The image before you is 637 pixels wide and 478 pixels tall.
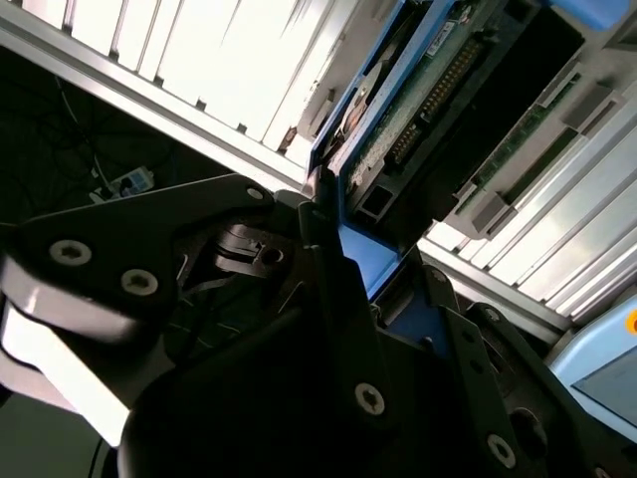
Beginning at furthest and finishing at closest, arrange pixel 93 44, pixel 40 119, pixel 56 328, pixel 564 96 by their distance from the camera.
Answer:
pixel 40 119 > pixel 93 44 > pixel 564 96 > pixel 56 328

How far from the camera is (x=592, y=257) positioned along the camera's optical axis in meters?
0.390

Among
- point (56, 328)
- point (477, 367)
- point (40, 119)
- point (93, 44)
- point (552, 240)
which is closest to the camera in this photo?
point (56, 328)

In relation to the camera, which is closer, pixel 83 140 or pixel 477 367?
pixel 477 367

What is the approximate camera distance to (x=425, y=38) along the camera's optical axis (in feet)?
0.415

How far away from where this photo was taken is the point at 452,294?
12.3 centimetres

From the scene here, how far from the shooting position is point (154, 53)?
0.322 m

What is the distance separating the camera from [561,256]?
0.392 meters

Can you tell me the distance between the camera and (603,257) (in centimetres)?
38.9

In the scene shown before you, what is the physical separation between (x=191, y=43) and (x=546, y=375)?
33.1cm

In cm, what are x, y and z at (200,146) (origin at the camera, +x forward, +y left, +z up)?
(35.8, 10.6, 8.2)

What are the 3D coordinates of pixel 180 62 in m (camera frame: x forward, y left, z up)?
(0.324, 0.113, 0.145)

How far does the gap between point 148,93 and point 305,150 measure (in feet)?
0.471

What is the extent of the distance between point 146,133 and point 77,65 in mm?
944

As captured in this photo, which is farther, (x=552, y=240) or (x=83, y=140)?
(x=83, y=140)

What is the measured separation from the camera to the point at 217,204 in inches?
3.92

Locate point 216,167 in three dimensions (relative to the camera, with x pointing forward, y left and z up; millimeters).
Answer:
(1246, 320, 220)

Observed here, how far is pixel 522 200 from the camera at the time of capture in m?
0.362

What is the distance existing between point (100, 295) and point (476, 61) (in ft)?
0.330

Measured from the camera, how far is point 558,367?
1.379 feet

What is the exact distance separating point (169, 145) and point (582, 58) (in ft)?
3.752

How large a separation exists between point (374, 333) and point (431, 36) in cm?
9.8

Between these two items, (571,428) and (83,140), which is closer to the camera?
(571,428)
